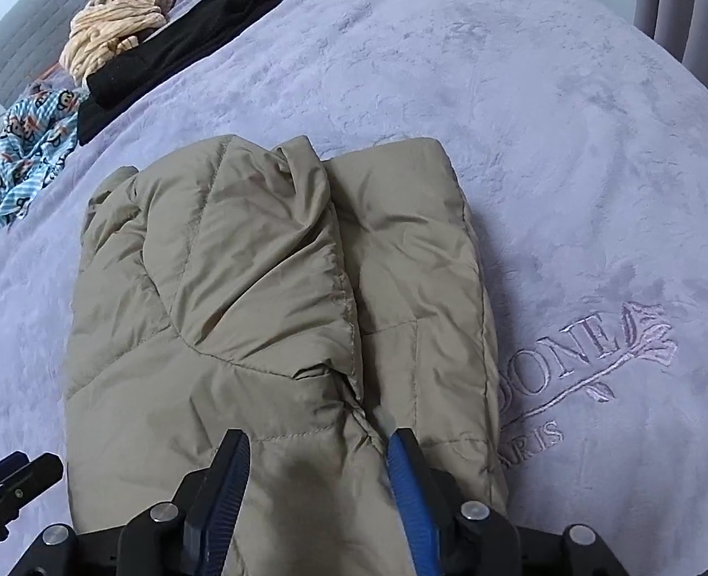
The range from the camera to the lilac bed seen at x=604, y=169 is 23.6 centimeters.
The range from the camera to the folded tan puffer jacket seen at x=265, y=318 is 16.1 centimeters.
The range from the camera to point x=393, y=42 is 37.7 centimeters.
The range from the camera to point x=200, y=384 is 15.3 centimeters.
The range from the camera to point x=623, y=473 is 15.4 centimeters.
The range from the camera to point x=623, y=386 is 17.5 centimeters.
